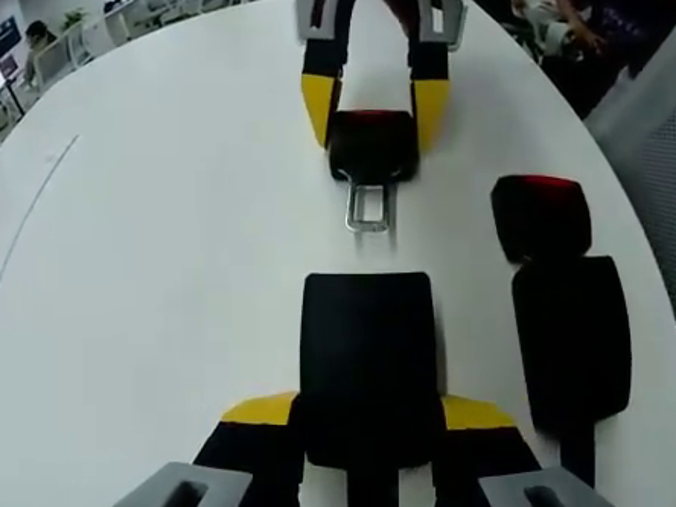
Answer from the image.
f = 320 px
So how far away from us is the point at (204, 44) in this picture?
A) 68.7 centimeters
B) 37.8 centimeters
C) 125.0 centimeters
B
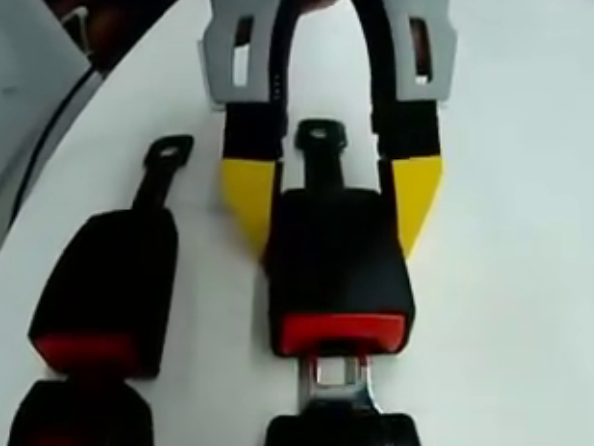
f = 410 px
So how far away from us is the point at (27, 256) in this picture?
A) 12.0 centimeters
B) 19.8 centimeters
B
